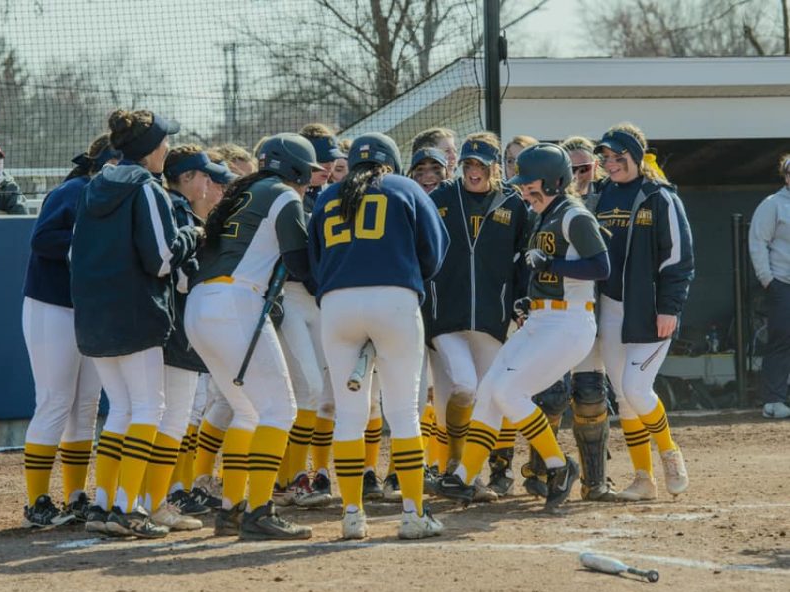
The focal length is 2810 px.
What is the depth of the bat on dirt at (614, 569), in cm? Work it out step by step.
Endpoints: (578, 559), (659, 578)
Physical span ~ 33.9 cm
Apparent span = sqrt((659 - 578)**2 + (578 - 559)**2) = 83 px
Distance from the camera = focal length * physical span / apparent span = 2810 * 33.9 / 83 = 1147.7 cm
